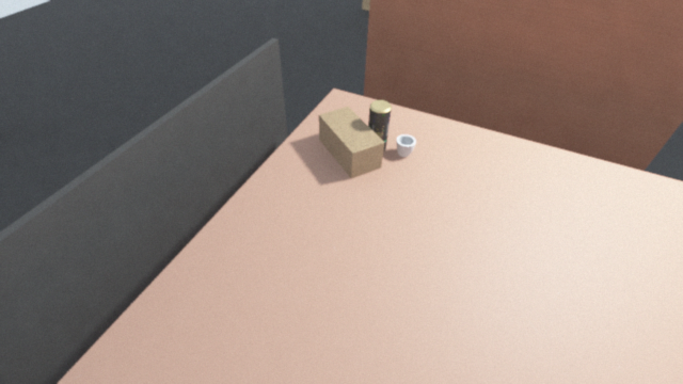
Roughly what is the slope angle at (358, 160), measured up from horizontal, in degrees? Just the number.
90

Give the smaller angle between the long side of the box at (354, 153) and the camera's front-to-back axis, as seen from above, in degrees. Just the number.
30

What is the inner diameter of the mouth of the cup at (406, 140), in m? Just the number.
0.039

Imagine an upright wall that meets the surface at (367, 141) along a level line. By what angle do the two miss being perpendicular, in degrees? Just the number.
1

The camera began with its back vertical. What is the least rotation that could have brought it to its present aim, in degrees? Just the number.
45

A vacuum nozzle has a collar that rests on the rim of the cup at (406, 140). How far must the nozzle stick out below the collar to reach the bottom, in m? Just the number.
0.039

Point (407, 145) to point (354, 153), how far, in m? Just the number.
0.161

